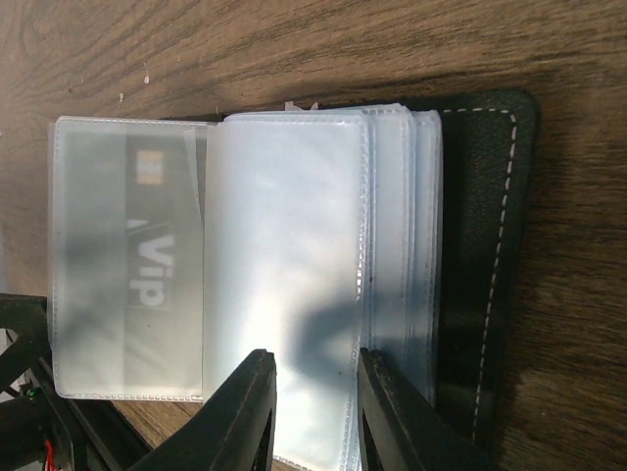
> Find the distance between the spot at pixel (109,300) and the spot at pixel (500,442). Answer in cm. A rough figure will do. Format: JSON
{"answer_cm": 12}
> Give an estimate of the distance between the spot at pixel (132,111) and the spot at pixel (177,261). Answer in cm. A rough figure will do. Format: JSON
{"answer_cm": 11}
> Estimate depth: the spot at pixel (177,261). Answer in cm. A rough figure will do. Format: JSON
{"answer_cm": 13}
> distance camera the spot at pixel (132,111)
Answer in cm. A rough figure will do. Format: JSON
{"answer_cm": 20}
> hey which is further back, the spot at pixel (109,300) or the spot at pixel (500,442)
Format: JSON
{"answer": "spot at pixel (109,300)"}
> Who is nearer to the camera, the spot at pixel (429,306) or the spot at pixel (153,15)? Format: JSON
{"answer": "spot at pixel (429,306)"}
